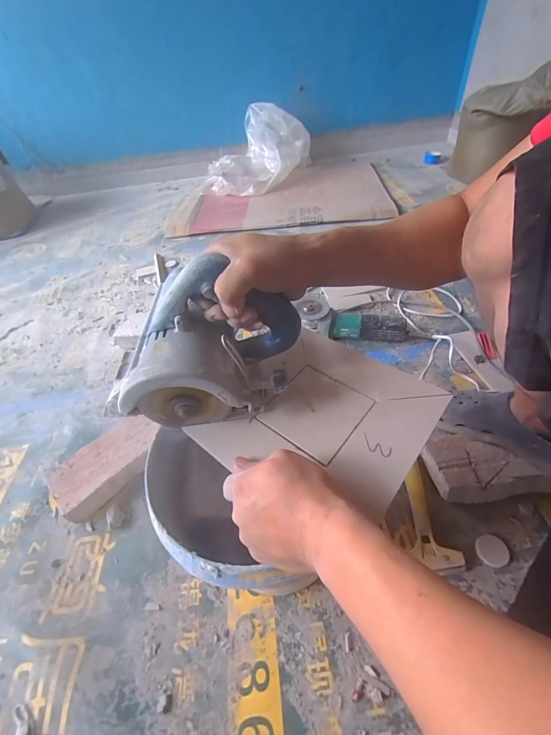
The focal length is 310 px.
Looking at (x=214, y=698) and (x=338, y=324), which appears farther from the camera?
(x=338, y=324)

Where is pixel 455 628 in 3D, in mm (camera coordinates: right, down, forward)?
(82, 118, 140)

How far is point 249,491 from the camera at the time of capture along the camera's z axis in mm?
260

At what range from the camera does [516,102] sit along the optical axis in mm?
1068

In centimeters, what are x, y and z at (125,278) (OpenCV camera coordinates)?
(-52.4, -31.3, 111.2)

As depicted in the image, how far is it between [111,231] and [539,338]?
160.1 centimetres

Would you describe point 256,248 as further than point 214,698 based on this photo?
No

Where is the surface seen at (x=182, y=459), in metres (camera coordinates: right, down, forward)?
(-0.114, 0.113, 0.389)

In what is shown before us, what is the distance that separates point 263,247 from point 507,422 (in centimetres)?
47.1

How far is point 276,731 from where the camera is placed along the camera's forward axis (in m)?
0.364

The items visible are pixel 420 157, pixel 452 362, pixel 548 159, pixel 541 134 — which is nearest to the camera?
pixel 548 159

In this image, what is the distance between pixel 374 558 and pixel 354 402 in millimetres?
194

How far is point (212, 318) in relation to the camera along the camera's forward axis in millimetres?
311

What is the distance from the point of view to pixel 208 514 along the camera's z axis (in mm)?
360

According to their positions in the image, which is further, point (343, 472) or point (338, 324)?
point (338, 324)

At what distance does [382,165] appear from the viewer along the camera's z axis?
5.640ft

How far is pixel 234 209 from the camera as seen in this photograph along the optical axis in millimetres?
1432

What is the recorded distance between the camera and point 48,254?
4.195 ft

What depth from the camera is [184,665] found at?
0.412 meters

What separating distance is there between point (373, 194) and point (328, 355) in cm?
128.8

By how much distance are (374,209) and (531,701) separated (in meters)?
1.415

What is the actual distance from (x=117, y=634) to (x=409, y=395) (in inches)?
20.04

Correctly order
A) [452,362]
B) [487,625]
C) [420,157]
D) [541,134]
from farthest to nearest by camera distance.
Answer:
[420,157] > [452,362] > [541,134] > [487,625]
